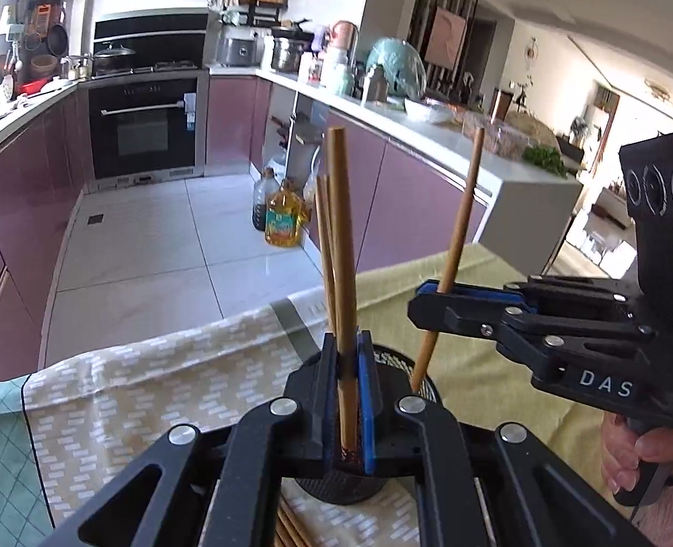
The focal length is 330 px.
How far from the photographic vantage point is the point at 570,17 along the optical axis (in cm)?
227.3

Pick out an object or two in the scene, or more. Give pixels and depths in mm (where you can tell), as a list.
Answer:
- patterned tablecloth (128, 392): 223 mm
- black built-in oven (145, 124): 1716 mm
- black mesh holder (342, 486)

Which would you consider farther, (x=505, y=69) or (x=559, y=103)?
(x=559, y=103)

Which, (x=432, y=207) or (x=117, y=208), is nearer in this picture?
(x=432, y=207)

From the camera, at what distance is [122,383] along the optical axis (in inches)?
8.86

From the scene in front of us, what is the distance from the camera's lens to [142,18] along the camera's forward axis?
1.486 metres

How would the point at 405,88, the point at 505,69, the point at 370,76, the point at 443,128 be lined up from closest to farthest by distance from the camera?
the point at 443,128 < the point at 370,76 < the point at 405,88 < the point at 505,69

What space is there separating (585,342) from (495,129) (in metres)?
0.914

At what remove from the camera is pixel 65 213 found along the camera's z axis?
4.462ft

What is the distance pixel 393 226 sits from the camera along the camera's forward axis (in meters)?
1.013

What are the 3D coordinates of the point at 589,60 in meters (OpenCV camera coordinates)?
(4.534, -3.763, 3.604)

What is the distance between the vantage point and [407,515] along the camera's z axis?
0.649 feet

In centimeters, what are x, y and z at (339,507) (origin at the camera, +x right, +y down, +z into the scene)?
(0.1, 17.4, 19.9)

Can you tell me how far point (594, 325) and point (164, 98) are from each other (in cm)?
227.3

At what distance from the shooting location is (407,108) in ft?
3.292

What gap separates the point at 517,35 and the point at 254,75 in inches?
147.95

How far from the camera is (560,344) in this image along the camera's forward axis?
94mm

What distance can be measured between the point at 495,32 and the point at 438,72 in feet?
4.349
